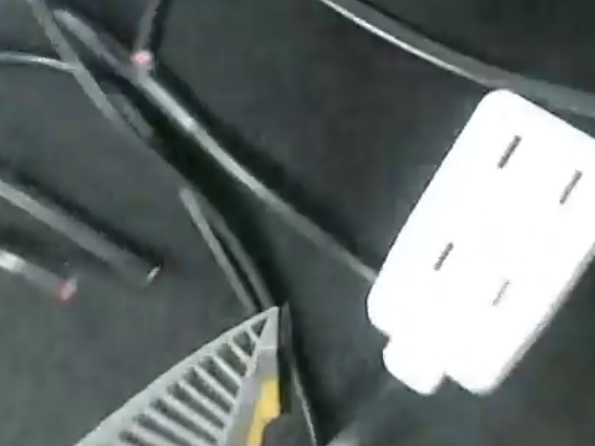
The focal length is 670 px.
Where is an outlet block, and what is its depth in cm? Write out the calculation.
Pixel: (501, 252)
Endpoints: (408, 385), (572, 126)
Span in the image = sqrt((572 - 408)^2 + (385 - 126)^2) = 307 px
Real span: about 6.1 cm
Distance from the camera = focal length * real span / span in the image = 670 * 6.1 / 307 = 13.3 cm
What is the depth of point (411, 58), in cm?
14.0
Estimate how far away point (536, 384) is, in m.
0.139
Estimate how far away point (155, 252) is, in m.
0.162
